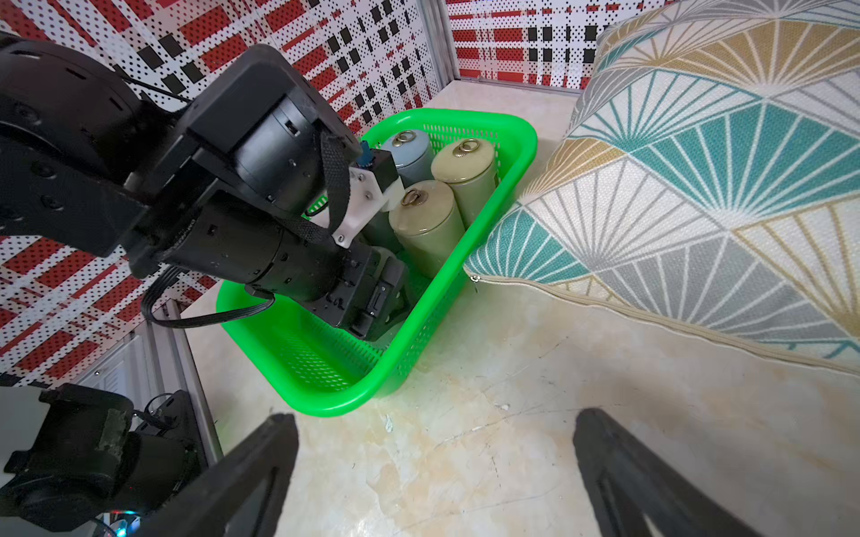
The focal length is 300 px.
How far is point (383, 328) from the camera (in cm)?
26.1
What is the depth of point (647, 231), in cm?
19.7
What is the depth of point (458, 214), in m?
0.352
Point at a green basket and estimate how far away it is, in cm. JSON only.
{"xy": [315, 386], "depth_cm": 26.5}
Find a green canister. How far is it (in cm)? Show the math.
Position in the image: (425, 220)
Edges: (402, 244), (457, 209)
Size in the image = sqrt((457 - 402)^2 + (244 - 209)^2) = 65 px
True size: about 7.1 cm
Depth = focal length * true size / size in the image = 300 * 7.1 / 65 = 32.8 cm
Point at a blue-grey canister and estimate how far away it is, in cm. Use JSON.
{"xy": [410, 148], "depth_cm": 40.9}
